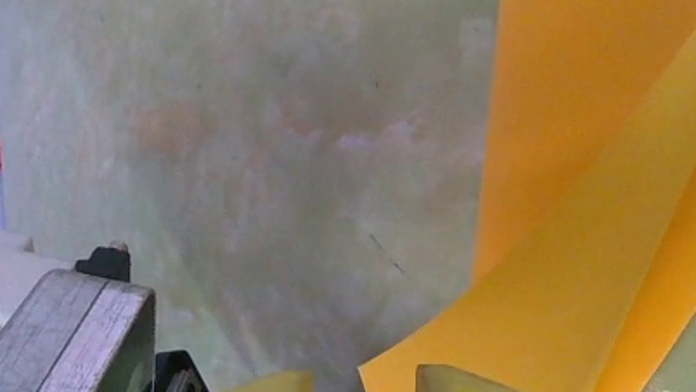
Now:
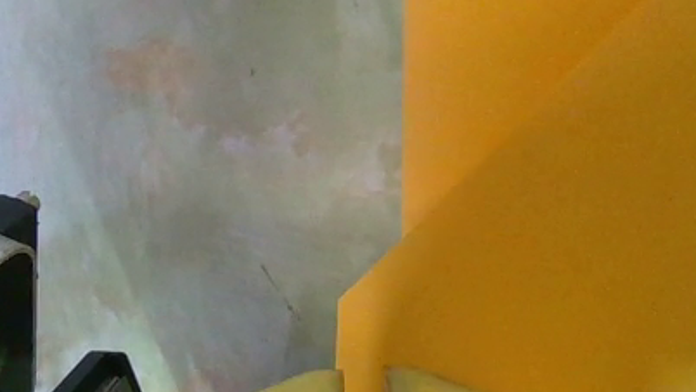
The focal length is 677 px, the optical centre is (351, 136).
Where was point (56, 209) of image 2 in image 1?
[128, 227]
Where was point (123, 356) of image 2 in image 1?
moved
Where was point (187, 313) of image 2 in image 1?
[281, 292]
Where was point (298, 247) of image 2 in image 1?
[408, 213]
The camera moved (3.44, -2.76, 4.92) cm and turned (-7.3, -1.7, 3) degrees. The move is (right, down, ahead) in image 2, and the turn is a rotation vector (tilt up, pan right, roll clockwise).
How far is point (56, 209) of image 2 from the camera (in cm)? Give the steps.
Match in image 1: (128, 227)
Lens distortion: small
Corrected for the turn = (128, 227) rotated by (7.3, 1.7, -3) degrees = (155, 151)
Disparity in x = 155 - 56 = 99 px
Pixels from centre = 155 - 351 = -196 px
Depth = (focal length × move right - pixels from centre × move ahead) / disparity = (677 × 3.44 - (-196) × 4.92) / 99 = (2328.88 - (-964.32)) / 99 = 3293.2 / 99 = 33.3 cm
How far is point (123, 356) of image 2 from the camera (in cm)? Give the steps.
Match in image 1: it moved, so can't triangulate
Depth by eye ≈ 17.3 cm
